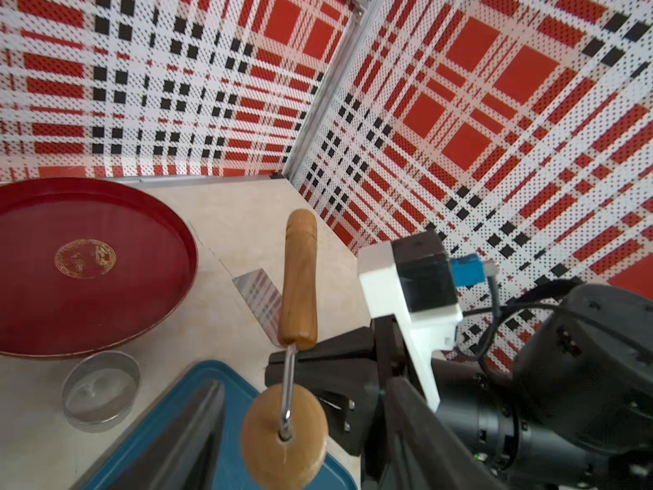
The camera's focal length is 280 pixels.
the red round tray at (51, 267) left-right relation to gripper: Left.
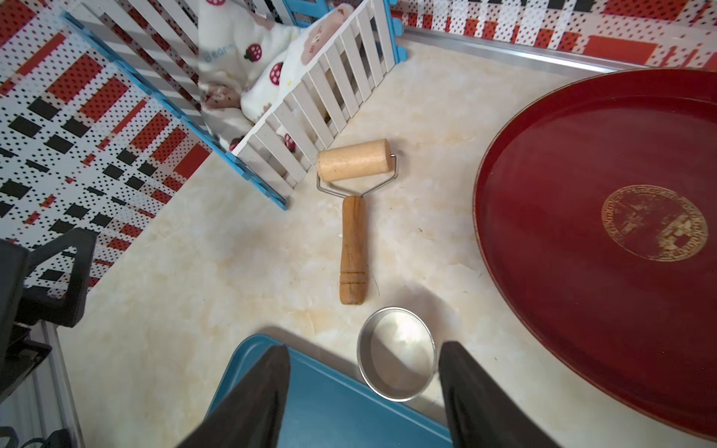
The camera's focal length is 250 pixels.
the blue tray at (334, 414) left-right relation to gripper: Left.
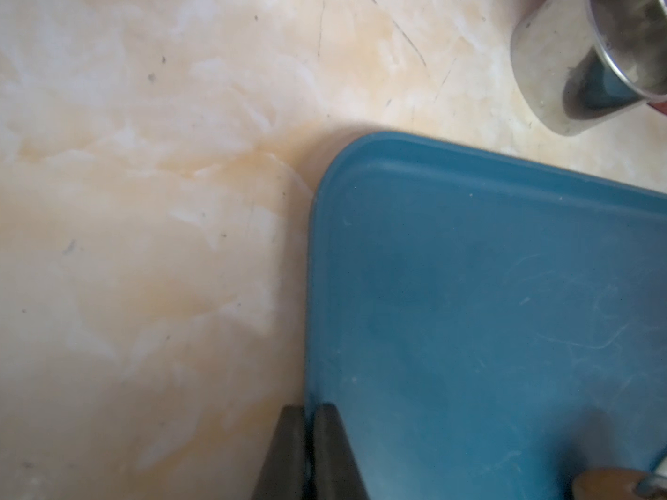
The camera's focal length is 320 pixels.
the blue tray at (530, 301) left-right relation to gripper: Right.
